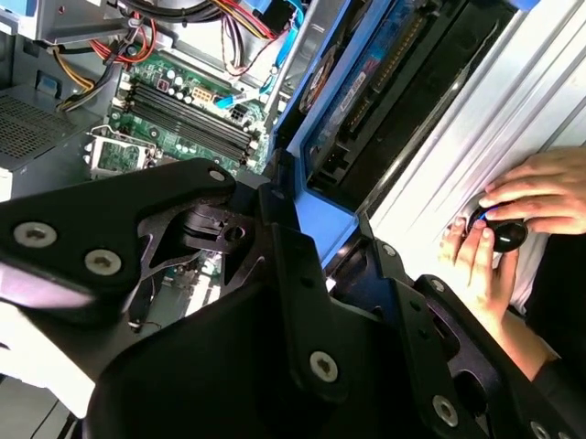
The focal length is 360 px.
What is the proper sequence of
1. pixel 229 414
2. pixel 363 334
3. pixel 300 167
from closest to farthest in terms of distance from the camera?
pixel 229 414, pixel 363 334, pixel 300 167

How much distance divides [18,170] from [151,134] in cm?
14.3

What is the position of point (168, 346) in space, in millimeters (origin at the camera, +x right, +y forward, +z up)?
(-22, 63, -22)

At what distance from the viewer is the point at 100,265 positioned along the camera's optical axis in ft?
0.214

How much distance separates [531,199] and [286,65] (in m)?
0.320

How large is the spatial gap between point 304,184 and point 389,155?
1.23 inches

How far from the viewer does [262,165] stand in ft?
1.360

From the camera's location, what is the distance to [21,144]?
30.5 centimetres

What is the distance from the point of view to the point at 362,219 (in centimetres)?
13.4

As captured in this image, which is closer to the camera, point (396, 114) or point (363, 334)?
point (363, 334)

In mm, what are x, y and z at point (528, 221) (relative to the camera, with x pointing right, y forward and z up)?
(281, 425, -5)

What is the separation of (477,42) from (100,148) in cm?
38.5

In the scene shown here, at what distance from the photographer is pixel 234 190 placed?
0.362 ft

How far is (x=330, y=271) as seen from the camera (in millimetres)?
136

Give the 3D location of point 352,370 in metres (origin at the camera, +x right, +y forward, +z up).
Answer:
(0.013, 0.075, -0.032)

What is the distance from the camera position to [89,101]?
15.56 inches

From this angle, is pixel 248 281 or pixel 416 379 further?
pixel 248 281

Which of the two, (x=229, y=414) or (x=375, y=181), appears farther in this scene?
(x=375, y=181)

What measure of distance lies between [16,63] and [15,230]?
1.394 ft

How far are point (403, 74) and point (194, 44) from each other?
1.025ft

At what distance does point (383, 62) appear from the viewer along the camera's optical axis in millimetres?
114

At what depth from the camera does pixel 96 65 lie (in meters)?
0.374

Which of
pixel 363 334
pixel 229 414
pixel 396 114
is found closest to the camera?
pixel 229 414
